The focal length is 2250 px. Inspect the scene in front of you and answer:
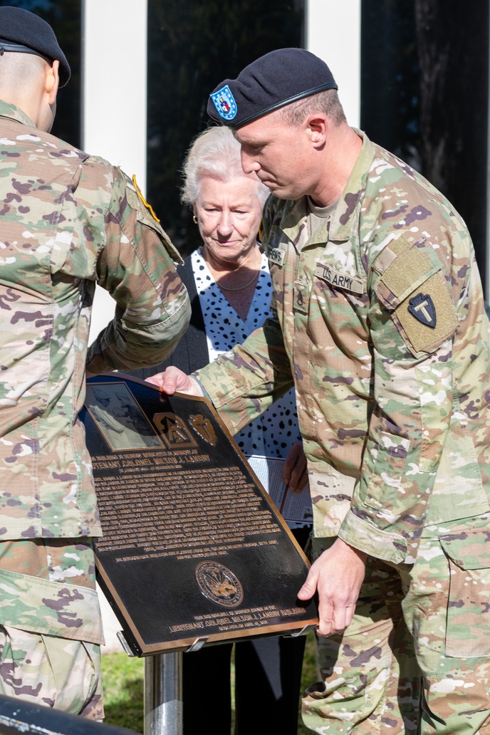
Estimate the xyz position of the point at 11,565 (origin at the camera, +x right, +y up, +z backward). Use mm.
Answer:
(-493, -419, -4733)

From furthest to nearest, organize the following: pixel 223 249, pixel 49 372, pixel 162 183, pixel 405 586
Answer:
pixel 162 183 → pixel 223 249 → pixel 405 586 → pixel 49 372

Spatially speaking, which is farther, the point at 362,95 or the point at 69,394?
the point at 362,95

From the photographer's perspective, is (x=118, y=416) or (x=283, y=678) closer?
(x=118, y=416)

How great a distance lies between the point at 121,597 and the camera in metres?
4.97

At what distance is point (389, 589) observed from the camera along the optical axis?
19.7 ft

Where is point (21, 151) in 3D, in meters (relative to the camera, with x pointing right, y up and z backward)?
(-0.47, 0.46, -4.76)

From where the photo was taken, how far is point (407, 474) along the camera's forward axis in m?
5.32

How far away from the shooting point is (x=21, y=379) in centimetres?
472

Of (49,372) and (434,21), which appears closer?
(49,372)

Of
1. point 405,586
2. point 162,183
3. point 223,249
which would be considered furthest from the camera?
point 162,183

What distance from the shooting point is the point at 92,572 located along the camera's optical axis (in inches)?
199

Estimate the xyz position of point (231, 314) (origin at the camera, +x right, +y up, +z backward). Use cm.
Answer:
(-4, 17, -720)

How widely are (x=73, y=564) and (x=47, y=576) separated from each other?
0.10m

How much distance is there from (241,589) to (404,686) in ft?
3.52

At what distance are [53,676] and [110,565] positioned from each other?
40cm

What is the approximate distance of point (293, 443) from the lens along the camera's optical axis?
7097mm

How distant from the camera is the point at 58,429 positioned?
16.0ft

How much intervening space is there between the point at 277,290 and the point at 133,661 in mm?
6746

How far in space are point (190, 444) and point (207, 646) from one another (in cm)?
92

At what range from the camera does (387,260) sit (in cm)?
527

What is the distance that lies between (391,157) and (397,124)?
7970 mm

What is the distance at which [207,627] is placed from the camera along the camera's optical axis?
5.05m
